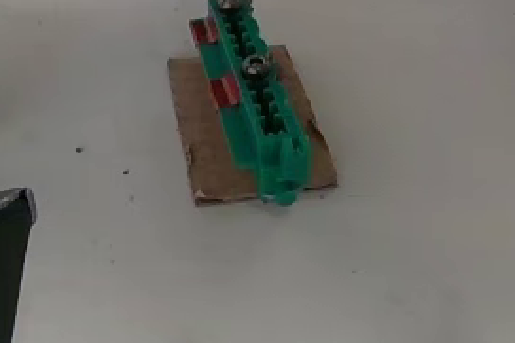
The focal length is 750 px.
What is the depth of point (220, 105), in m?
0.146
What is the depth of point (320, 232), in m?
0.137
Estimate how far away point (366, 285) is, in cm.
13.0
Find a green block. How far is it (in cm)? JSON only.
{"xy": [266, 139], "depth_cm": 13.1}
